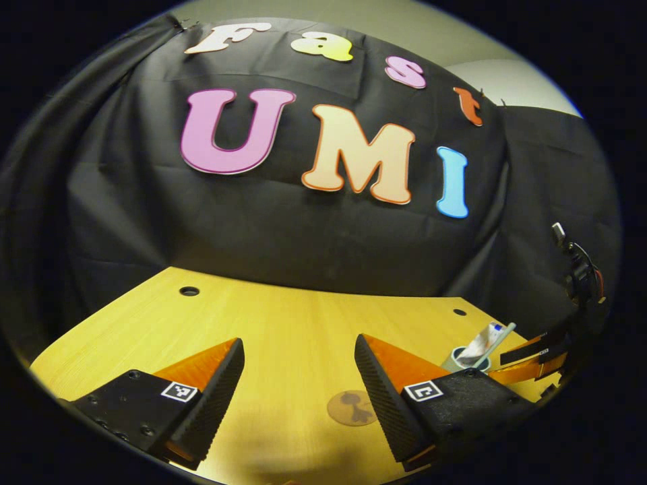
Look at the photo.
Q1. How far back from the point at (315, 377) is the point at (256, 101) along the optical axis? (Unit: mm) Answer in a sentence.
A1. The point at (256, 101) is farther by 178mm.

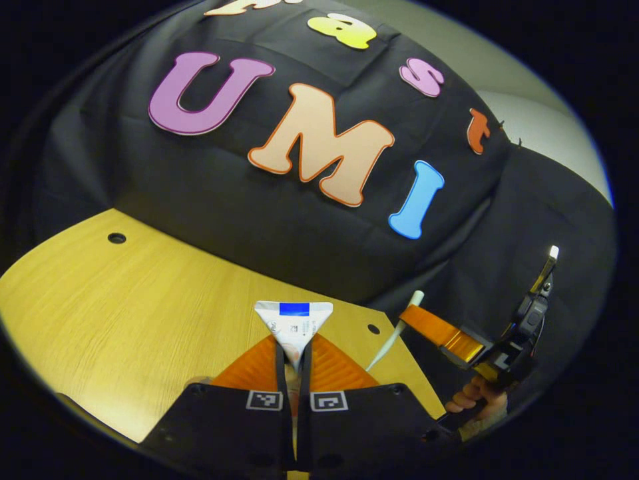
Q2. How far back from the point at (274, 134) is the point at (348, 249) along the optical axis? (Unit: mm) Answer in a sentence.
A2. The point at (348, 249) is farther by 200mm.

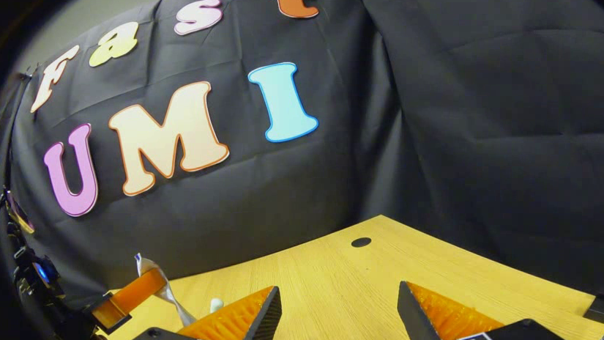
Q3. How far back from the point at (261, 268) is the point at (318, 118) along the optical axis? (Unit: mm) Answer in a sentence.
A3. The point at (318, 118) is farther by 164mm.

